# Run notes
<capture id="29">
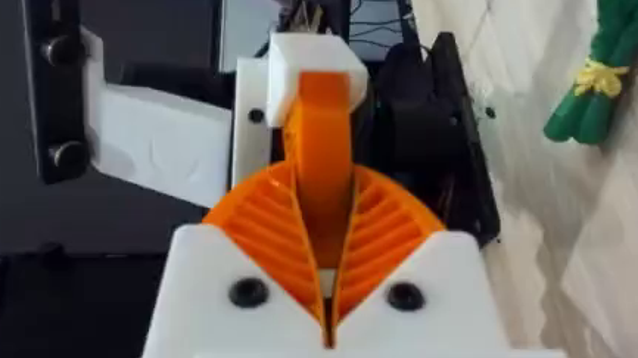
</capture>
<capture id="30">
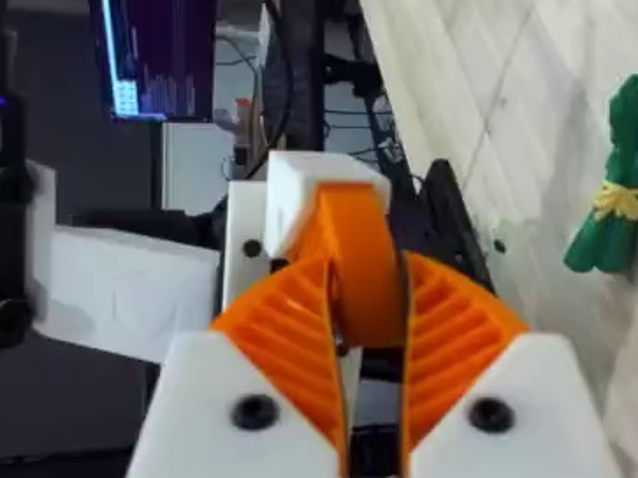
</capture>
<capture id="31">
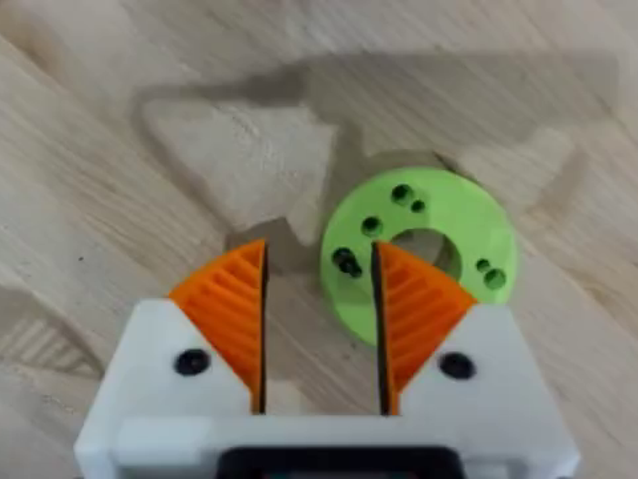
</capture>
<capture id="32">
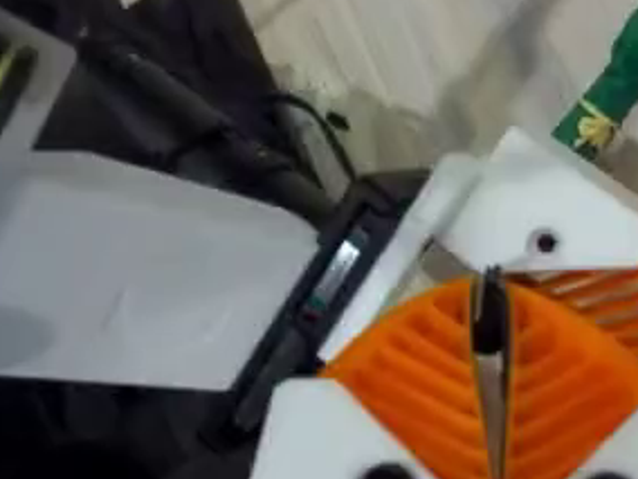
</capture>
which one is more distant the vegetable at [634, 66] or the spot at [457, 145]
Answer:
the spot at [457, 145]
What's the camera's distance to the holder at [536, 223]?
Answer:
21.9 centimetres
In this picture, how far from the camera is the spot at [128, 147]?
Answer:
27.2 centimetres
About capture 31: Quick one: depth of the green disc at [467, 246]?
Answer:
21.7 centimetres
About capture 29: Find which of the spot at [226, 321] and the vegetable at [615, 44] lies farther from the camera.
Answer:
the vegetable at [615, 44]
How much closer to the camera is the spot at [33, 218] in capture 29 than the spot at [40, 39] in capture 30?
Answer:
50.1 centimetres
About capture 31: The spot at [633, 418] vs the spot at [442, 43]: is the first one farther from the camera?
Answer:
yes
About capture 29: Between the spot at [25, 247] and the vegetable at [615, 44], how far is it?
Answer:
207.9 centimetres
